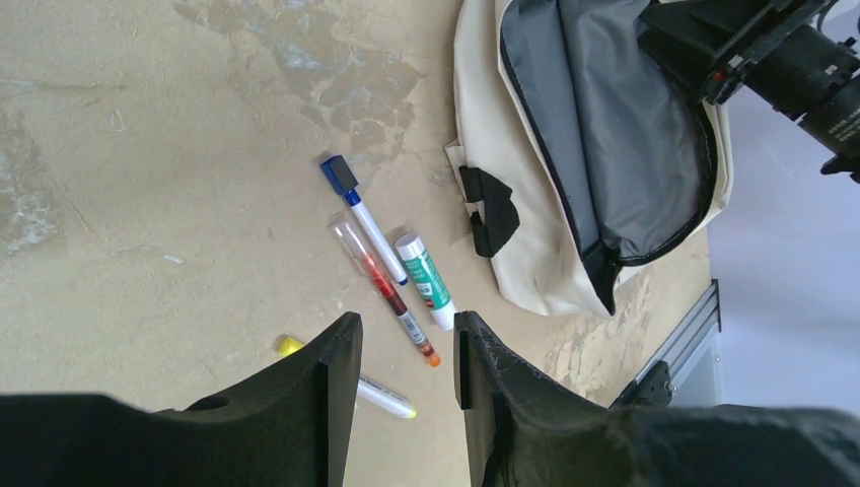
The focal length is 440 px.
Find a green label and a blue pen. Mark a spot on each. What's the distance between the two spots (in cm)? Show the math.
Green label: at (419, 266), depth ≈ 31.5 cm
Blue pen: at (336, 169), depth ≈ 27.7 cm
Gap in the image plane ≈ 8.1 cm
Depth gap = 31.5 - 27.7 = 3.8 cm
Total distance = √(gap in the image plane² + depth gap²) = √(8.1² + 3.8²) = 8.9 cm
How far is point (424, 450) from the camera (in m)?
0.358
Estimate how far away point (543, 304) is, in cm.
41.3
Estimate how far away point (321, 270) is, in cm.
28.7
